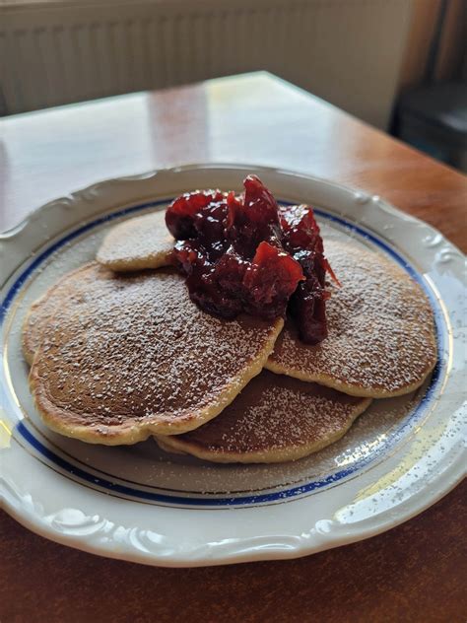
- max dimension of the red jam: 9 cm
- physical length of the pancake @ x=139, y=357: 11 cm
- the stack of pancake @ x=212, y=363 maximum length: 20 cm
